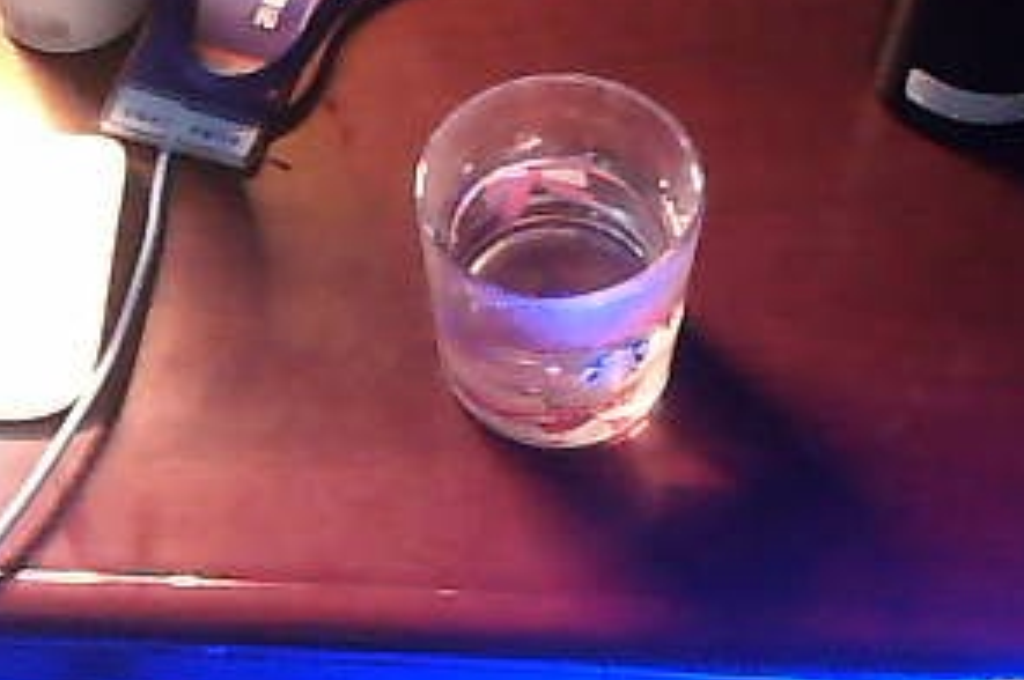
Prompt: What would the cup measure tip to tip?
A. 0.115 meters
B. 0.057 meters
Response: A. 0.115 meters

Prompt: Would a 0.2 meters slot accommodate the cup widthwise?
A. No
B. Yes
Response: B. Yes

